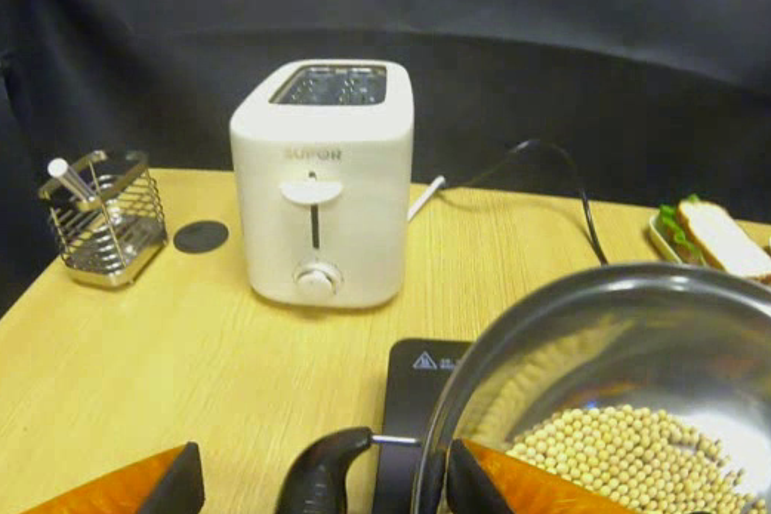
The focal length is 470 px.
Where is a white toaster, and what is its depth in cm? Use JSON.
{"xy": [321, 123], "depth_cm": 26.5}
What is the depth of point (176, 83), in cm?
52.9
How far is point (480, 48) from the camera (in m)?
0.48
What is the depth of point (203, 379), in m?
0.29
